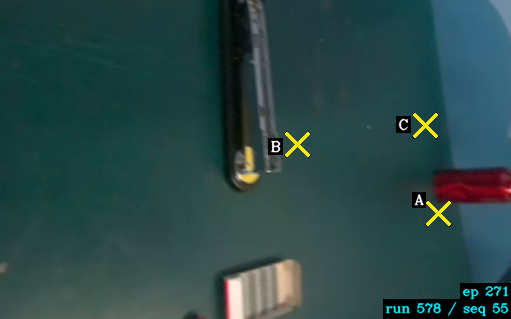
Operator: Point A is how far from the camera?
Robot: In this image, the depth of point A is roughly 0.623m.
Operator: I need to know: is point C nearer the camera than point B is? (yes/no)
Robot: no
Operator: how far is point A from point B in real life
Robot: The actual distance between point B and point A is close to 0.319m.
